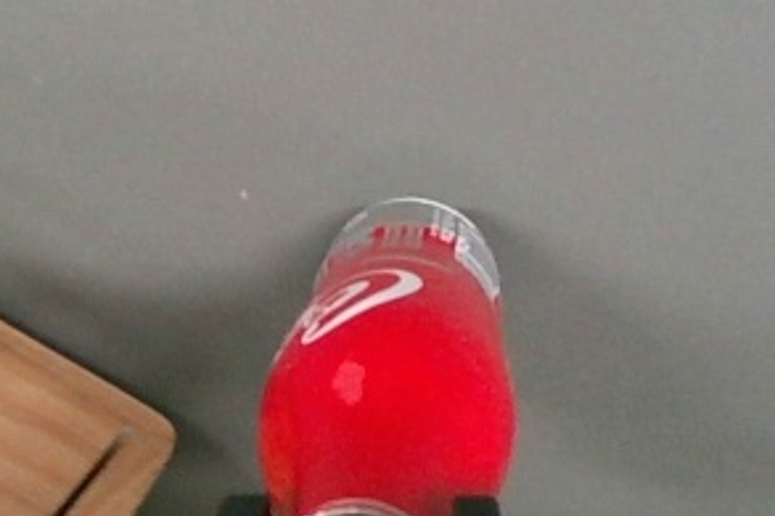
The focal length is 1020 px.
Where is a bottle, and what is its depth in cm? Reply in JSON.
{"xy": [387, 400], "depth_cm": 18.3}
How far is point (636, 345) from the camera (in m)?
0.334
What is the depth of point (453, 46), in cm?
31.5
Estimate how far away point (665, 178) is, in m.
0.321
